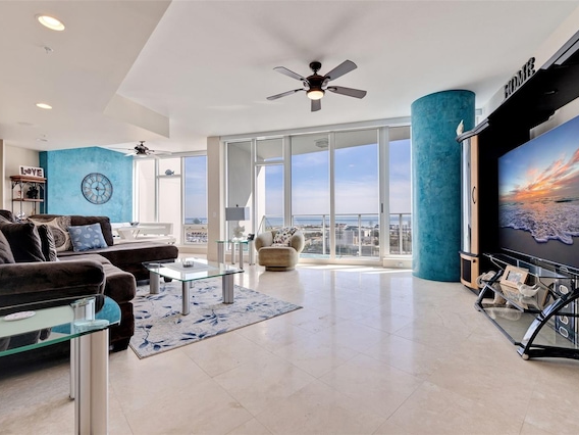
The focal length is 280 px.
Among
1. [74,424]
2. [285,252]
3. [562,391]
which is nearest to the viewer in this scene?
[74,424]

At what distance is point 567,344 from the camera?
82.3 inches

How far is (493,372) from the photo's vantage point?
1780mm

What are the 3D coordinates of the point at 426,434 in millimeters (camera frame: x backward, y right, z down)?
(-1280, 636, 1003)

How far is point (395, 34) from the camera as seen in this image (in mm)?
2779

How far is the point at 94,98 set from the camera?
3.65 meters

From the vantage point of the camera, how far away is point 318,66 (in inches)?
132

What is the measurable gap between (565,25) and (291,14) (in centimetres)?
261

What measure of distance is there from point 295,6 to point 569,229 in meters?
2.78

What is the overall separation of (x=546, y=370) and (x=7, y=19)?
4.55 metres

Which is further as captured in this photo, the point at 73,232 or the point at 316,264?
the point at 316,264

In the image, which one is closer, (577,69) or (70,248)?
(577,69)

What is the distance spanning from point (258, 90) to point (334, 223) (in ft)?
10.0

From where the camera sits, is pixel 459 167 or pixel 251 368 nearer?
pixel 251 368

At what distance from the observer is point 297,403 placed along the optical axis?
1516 mm

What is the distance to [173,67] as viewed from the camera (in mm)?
3465

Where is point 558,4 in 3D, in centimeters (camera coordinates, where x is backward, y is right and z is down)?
(-238, 234, -185)

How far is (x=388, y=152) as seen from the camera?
552 centimetres

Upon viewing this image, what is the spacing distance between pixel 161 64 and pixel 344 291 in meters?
3.63

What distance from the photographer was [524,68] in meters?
3.08

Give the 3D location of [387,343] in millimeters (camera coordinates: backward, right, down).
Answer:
(-2200, 783, 999)

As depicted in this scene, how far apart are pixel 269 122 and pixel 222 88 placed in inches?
63.8

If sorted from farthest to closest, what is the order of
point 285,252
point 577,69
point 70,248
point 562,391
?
point 285,252 → point 70,248 → point 577,69 → point 562,391
